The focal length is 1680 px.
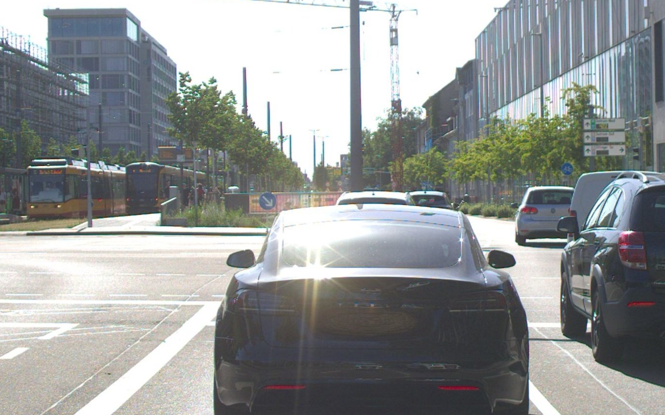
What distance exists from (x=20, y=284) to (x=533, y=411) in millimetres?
15803

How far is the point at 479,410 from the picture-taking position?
9.48m

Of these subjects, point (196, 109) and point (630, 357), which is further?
point (196, 109)

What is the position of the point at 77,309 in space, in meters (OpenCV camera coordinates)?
(-3.12, 1.25, 20.61)

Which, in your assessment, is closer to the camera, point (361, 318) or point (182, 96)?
point (361, 318)

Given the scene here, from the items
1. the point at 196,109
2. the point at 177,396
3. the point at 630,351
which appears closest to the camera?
the point at 177,396

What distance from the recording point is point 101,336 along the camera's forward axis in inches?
687

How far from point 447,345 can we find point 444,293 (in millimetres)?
354

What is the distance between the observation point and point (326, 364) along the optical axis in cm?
953

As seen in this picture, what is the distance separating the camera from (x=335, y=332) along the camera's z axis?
922cm

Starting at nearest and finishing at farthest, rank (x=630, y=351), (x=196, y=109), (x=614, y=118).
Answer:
(x=630, y=351) < (x=196, y=109) < (x=614, y=118)

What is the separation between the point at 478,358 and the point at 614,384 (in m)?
4.24

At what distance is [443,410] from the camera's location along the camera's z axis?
30.9 ft

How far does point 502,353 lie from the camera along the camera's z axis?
31.4 ft

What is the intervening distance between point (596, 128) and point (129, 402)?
60.6 m

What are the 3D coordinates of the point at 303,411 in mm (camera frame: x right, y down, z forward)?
(-164, 1154, 9528)

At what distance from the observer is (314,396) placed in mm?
9509

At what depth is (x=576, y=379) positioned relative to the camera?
13.8 metres

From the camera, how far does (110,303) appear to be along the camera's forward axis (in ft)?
70.5

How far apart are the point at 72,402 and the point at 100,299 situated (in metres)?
10.1

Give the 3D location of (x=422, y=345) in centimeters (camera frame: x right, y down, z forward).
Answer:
(51, 78, 952)

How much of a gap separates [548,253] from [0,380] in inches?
954

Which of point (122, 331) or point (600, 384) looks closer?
point (600, 384)
